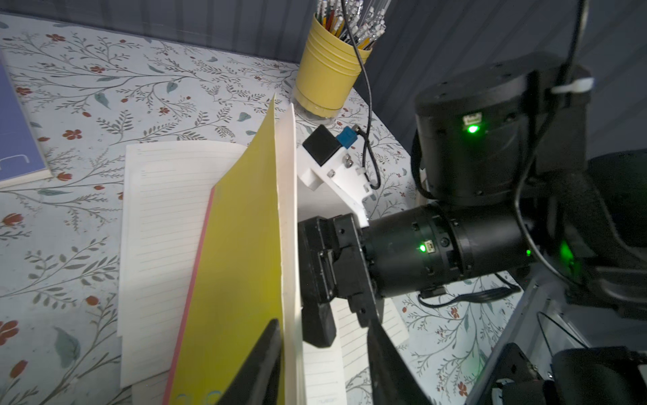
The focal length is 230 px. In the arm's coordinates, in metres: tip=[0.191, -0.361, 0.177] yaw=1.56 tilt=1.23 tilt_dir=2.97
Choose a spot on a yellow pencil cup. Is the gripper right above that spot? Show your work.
Yellow pencil cup: at (329, 72)
Spot straight below the gripper: (249, 377)
Gap right in the image: about 0.031 m
Gap up in the image: about 0.401 m
Image right, in the arm's axes = (cos(yaw), sin(yaw)) = (cos(1.56), sin(1.56)) = (0.011, 1.000)
Image up, in the arm's axes = (-sin(yaw), cos(yaw)) = (-1.000, 0.011)
Move = gap right * image right + gap up * image up = 0.031 * (0.011, 1.000) + 0.401 * (-1.000, 0.011) = (-0.401, 0.035) m
New position = tip + move = (0.191, -0.361) + (-0.401, 0.035) = (-0.210, -0.326) m
Length of the move = sqrt((-0.401)^2 + 0.035^2) = 0.403 m
Lined up (within 0.02 m)? 0.403 >= 0.02, so no
